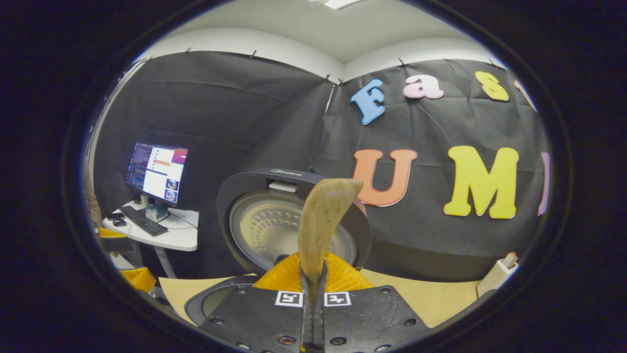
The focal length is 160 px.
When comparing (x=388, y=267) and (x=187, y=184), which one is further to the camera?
(x=187, y=184)

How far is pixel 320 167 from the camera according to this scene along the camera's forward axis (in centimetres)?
108.9

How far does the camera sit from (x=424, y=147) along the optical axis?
1.862 ft

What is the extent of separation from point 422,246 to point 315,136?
1.06m

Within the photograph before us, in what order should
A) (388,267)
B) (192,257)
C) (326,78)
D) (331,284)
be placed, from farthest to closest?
(326,78) > (192,257) > (388,267) > (331,284)

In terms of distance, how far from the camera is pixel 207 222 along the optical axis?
0.94 meters

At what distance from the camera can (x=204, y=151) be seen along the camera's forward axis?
3.017 feet

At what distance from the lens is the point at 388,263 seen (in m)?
0.61

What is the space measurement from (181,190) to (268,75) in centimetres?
114.6

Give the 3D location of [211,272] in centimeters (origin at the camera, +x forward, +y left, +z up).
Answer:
(90.2, 78.0, -71.7)

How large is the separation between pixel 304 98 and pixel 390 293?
134.7 centimetres

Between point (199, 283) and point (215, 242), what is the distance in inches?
29.90

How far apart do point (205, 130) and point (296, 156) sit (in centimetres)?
71.8

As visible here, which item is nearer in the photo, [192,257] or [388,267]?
[388,267]

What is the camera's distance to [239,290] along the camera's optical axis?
0.212 ft

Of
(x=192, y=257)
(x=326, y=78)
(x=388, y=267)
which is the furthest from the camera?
(x=326, y=78)

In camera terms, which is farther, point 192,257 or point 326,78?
point 326,78

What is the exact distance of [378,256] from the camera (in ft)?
2.16

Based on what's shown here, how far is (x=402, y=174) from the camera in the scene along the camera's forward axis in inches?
25.48

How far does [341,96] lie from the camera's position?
3.546 feet

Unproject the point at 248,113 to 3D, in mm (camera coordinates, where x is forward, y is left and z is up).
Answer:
(922, 434, 605)

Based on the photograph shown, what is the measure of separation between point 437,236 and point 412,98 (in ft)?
2.58

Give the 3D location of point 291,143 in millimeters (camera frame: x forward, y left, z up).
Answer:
(1061, 140, 369)
